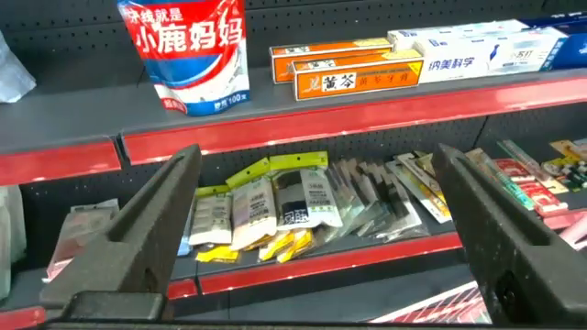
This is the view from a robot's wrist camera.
(1) Which is further off, pixel [417, 78] or pixel [91, 229]?
Solution: Pixel [91, 229]
(2) Which is further off, pixel [281, 310] or pixel [348, 126]?
Solution: Pixel [281, 310]
(3) Which is further off, pixel [280, 239] or pixel [190, 115]?
Solution: Pixel [280, 239]
(4) Distance from camera to pixel [48, 118]: does it exceed 800 mm? Write 1 for yes and 0 for no.
Solution: 0
